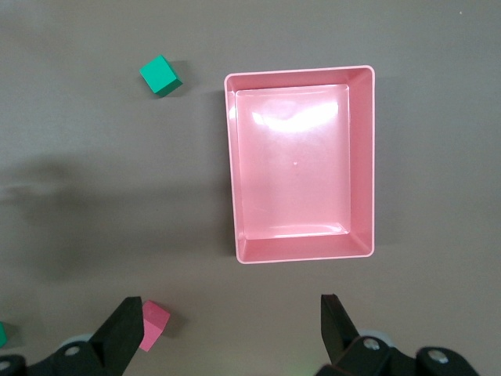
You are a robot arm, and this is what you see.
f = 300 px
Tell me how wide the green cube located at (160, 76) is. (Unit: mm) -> 55 mm.
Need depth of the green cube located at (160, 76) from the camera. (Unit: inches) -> 20.8 in.
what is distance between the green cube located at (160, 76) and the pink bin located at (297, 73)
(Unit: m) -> 0.237 m.
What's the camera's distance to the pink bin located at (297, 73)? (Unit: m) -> 0.491 m.
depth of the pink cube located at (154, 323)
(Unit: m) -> 0.604 m.
